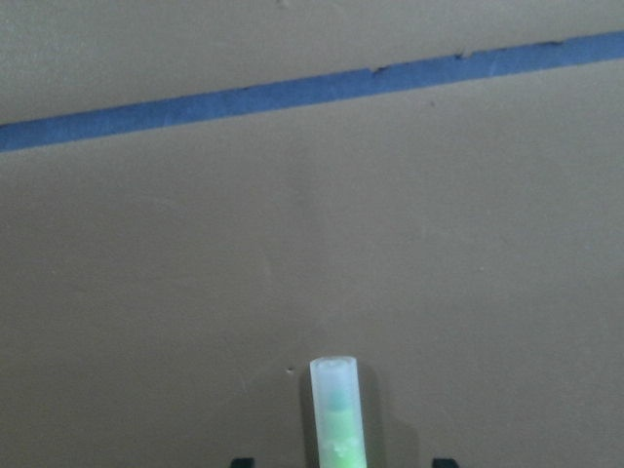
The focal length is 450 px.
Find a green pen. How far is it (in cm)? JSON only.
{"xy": [334, 374], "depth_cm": 15.4}
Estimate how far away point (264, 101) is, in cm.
16.3
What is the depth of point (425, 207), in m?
0.161
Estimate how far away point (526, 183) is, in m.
0.161
